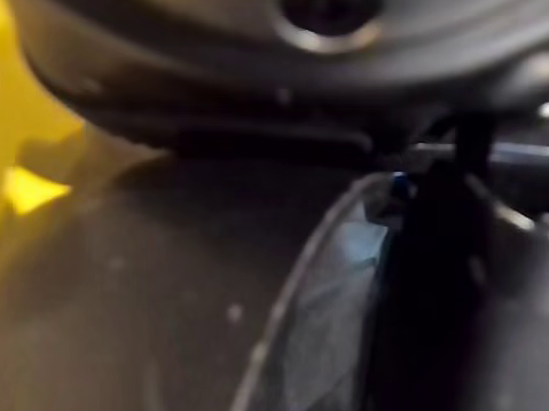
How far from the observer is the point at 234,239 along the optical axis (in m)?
0.074

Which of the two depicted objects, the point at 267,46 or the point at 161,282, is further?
the point at 161,282

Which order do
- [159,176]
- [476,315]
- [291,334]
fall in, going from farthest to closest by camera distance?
[159,176], [291,334], [476,315]

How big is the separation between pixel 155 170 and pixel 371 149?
57 mm

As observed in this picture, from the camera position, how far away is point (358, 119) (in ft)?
0.172

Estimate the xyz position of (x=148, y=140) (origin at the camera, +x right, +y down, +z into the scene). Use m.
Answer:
(-0.027, -0.014, 0.079)

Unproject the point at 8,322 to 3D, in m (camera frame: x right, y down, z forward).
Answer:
(-0.074, 0.033, 0.103)

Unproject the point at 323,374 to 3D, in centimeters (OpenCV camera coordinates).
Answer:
(1.0, 3.5, 6.7)

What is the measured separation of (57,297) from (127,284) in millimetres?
21

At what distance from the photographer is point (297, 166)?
0.244ft

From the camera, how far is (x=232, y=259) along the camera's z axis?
72 mm

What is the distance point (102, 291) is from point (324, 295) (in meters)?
0.047

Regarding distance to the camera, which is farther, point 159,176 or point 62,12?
point 159,176

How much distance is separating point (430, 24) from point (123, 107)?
5.3cm

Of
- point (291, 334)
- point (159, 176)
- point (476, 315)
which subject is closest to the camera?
point (476, 315)

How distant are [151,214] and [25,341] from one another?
0.047m

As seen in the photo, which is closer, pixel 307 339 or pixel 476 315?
pixel 476 315

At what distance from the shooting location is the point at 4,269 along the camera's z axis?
0.123 m

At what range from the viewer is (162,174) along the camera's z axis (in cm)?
9.1

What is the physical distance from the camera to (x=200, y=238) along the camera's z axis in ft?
0.252

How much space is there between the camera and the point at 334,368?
6.8 centimetres

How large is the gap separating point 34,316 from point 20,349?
1.0cm

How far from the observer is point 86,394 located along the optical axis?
6.2 centimetres
